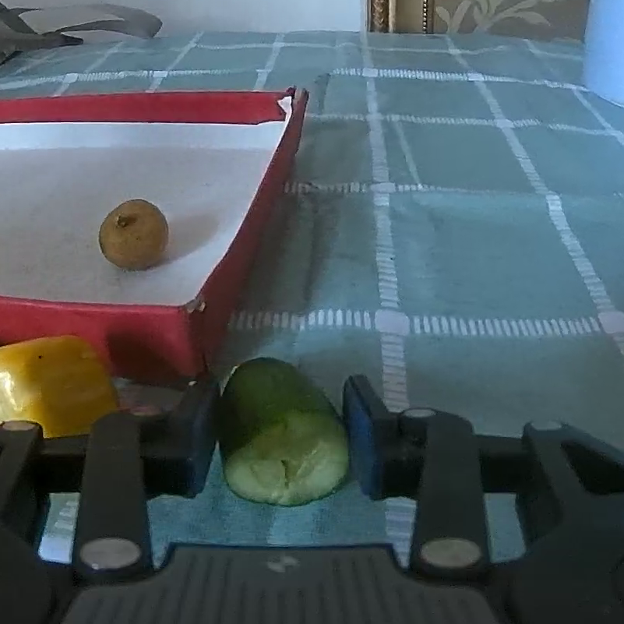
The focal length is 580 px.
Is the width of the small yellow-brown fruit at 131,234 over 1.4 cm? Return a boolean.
true
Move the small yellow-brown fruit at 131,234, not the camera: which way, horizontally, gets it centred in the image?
right
